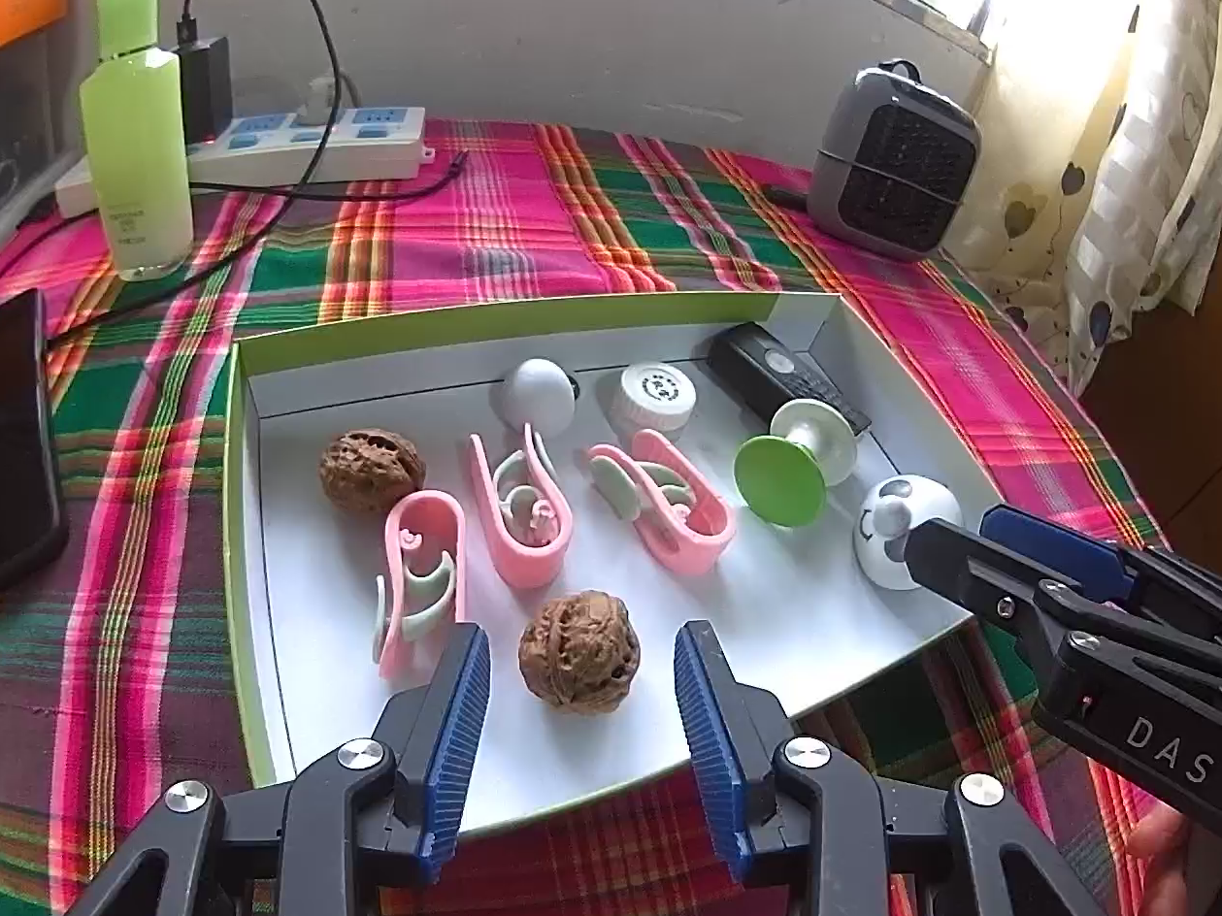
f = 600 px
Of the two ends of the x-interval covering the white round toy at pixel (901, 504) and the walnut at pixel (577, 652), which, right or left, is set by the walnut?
left
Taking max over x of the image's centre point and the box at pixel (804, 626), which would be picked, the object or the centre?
the object
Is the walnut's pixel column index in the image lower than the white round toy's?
yes
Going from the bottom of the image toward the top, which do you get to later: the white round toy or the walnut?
the white round toy
